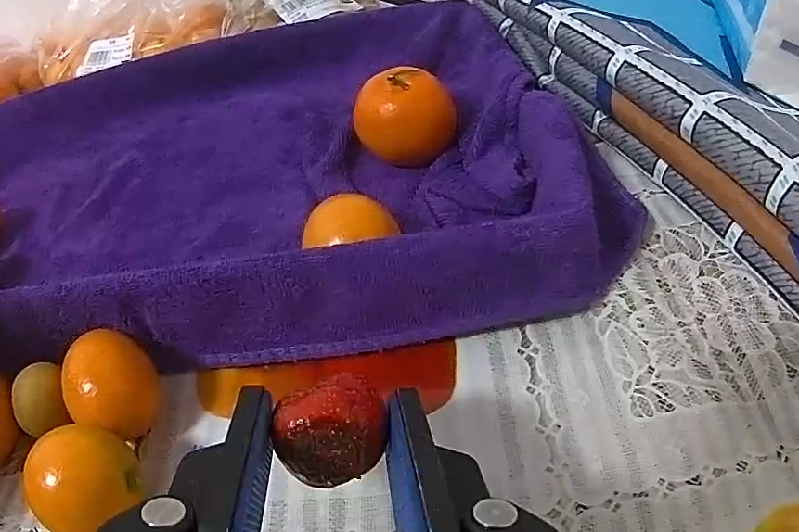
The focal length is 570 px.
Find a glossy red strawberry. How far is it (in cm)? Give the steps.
Position in the image: (329, 430)
Edges: (277, 455), (385, 409)
Size in the image = √((385 - 277)² + (455 - 409)²) = 117 px
Physical size ≈ 2.2 cm
Distance from the camera = focal length · physical size / size in the image = 570 · 2.2 / 117 = 10.7 cm
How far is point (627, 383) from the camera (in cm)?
14.5
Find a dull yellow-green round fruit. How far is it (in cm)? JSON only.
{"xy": [36, 388], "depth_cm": 16.3}
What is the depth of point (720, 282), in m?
0.161
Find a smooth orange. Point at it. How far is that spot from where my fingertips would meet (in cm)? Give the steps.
Where the fingertips would meet: pixel (333, 415), depth ≈ 12.9 cm
Smooth orange: pixel (402, 112), depth ≈ 21.8 cm
Ahead = object depth - fingertip depth = 21.8 - 12.9 = 8.9 cm
Right of the fingertips ≈ 2.8 cm
Down from the fingertips ≈ -9.4 cm
Distance = √(ahead² + right² + down²) = √(8.9² + 2.8² + (-9.4)²) = 13.2 cm
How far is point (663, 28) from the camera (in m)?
0.230
